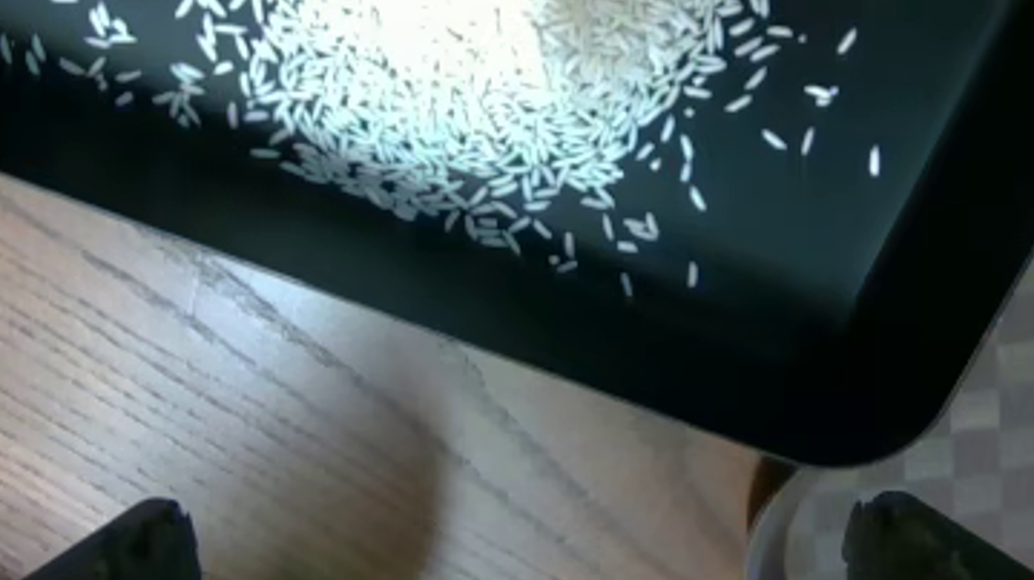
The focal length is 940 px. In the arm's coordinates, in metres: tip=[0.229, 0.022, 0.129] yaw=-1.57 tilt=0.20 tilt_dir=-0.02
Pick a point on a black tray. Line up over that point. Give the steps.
Black tray: pixel (805, 357)
Where the gripper would land: (509, 209)
Gap right in the picture ≈ 0.076 m
Gap up in the picture ≈ -0.037 m
Picture right, in the arm's axes = (cos(yaw), sin(yaw)) = (cos(-1.57), sin(-1.57)) = (0.001, -1.000)
Picture up, in the arm's axes = (-sin(yaw), cos(yaw)) = (1.000, 0.001)
Move = gap right × picture right + gap up × picture up = 0.076 × (0.001, -1.000) + (-0.037) × (1.000, 0.001) = (-0.037, -0.076) m
New position = tip + move = (0.229, 0.022) + (-0.037, -0.076) = (0.192, -0.054) m
Distance to move = √((-0.037)² + (-0.076)²) = 0.085 m
Lined up before moving (within 0.02 m)? 0.085 ≥ 0.02, so no
